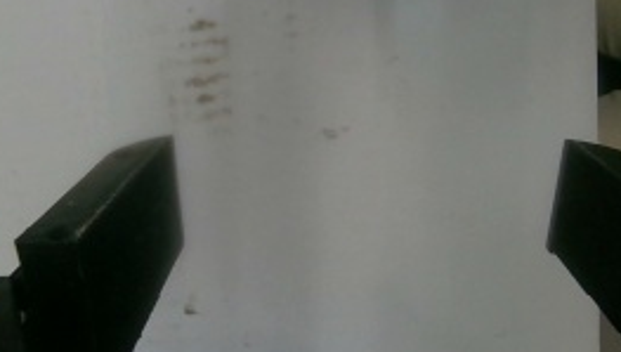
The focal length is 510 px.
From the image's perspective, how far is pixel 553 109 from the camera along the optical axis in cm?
30.9

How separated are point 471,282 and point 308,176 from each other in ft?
0.401

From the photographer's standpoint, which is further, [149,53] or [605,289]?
[149,53]

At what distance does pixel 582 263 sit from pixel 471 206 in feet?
0.756

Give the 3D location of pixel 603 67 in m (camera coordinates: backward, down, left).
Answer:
(-0.508, -0.110, -0.295)

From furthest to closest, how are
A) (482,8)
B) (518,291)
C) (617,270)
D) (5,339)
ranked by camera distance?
(518,291)
(482,8)
(617,270)
(5,339)

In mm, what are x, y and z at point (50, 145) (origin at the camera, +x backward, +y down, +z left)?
(-329, -20, 167)

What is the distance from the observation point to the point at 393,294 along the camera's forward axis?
1.076 ft

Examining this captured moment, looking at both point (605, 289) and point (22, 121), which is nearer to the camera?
point (605, 289)

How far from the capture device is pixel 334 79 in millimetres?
314

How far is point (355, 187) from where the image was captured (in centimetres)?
32.1

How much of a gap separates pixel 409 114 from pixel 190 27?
14.6cm

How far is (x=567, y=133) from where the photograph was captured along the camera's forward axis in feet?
1.017

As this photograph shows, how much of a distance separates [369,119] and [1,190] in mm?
243

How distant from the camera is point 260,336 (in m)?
0.336

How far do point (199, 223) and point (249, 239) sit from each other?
0.110 feet

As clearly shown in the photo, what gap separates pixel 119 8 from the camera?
316 millimetres

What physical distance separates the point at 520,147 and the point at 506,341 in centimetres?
12.3

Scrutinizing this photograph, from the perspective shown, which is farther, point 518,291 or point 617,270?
point 518,291

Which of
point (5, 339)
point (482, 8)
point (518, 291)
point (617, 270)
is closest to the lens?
point (5, 339)

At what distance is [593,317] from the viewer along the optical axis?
0.323m

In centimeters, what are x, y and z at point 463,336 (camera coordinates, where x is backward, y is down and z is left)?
(-32.9, 10.2, -9.7)

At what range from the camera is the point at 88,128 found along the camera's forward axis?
12.84 inches
